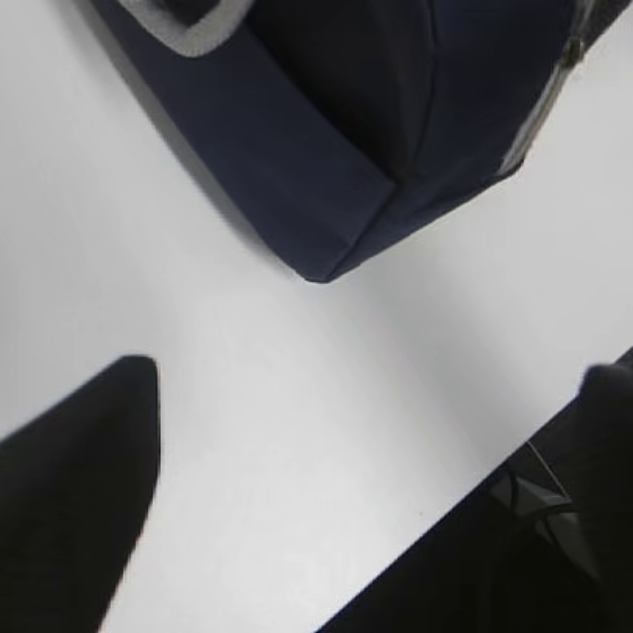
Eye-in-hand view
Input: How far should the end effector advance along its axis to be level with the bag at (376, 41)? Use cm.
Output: 11.9
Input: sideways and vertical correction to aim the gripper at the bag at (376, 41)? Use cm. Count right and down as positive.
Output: 0.1, -4.5
